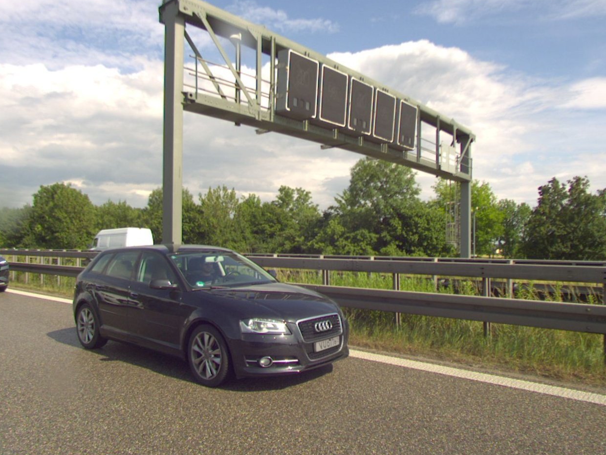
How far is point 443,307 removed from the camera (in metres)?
6.63

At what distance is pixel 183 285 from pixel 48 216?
263 ft

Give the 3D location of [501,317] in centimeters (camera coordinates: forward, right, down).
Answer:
(605, 239, 105)

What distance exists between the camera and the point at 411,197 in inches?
1511

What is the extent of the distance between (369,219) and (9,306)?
96.3 ft

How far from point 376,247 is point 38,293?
27.3m

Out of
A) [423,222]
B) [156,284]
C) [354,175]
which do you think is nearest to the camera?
[156,284]

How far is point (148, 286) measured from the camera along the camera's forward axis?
562cm

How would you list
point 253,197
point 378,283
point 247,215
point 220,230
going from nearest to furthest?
1. point 378,283
2. point 220,230
3. point 247,215
4. point 253,197

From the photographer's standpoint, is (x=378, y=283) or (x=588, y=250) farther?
(x=588, y=250)

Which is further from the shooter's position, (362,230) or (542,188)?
(542,188)

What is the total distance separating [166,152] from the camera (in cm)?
1281

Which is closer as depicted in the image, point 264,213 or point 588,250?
point 588,250

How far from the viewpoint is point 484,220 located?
4321 cm

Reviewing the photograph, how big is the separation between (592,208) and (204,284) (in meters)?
39.6

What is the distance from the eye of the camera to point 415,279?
25.9ft

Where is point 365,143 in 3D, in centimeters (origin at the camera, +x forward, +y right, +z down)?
(1944, 244, -323)

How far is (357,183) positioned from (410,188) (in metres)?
4.37

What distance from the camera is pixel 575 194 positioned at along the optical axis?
3978cm

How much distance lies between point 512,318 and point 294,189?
5493 cm

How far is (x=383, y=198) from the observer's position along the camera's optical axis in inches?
1619

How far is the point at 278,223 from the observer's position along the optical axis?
47.3 m

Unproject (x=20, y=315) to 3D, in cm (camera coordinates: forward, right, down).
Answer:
(940, -567, 172)
